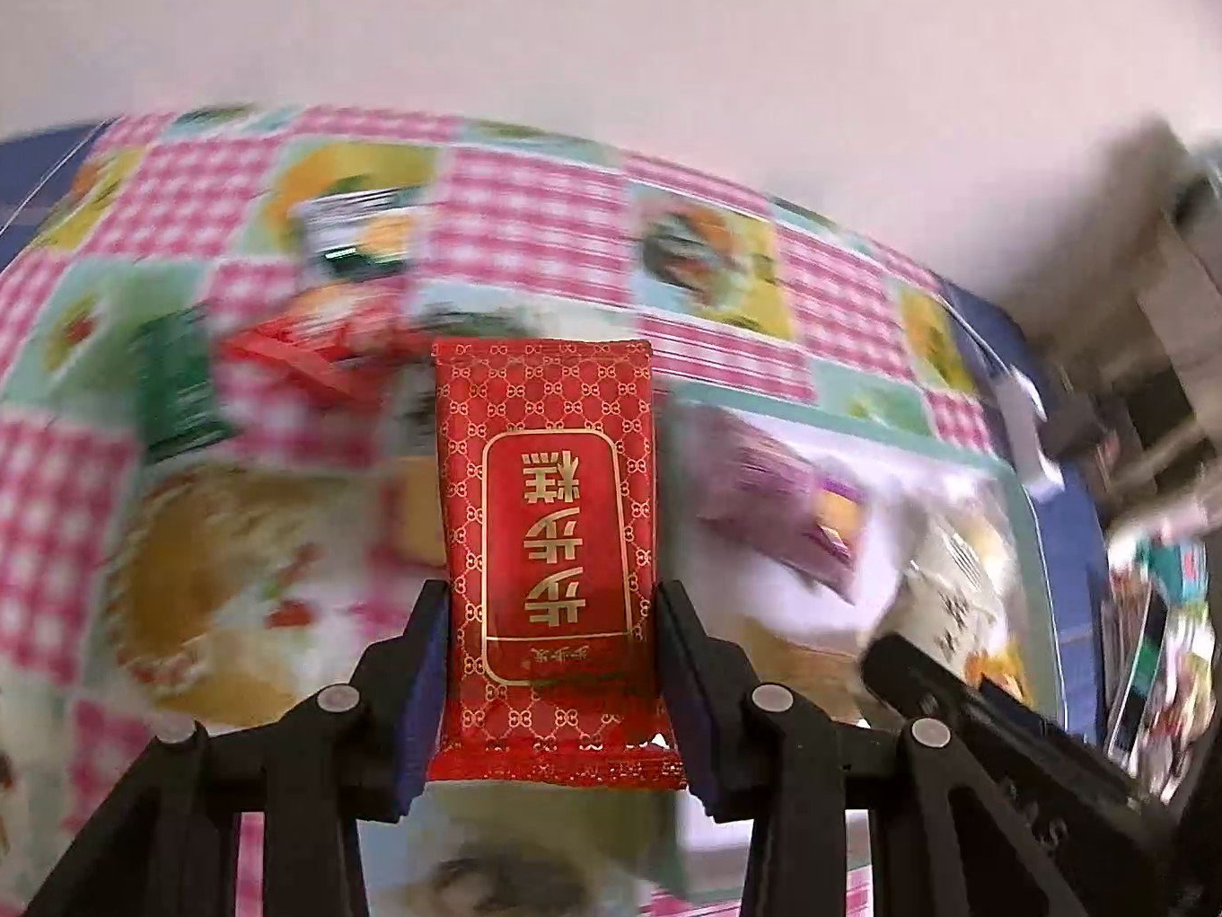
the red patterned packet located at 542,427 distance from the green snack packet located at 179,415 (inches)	6.8
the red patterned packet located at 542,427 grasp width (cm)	4.4
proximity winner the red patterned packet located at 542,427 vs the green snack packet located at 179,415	red patterned packet
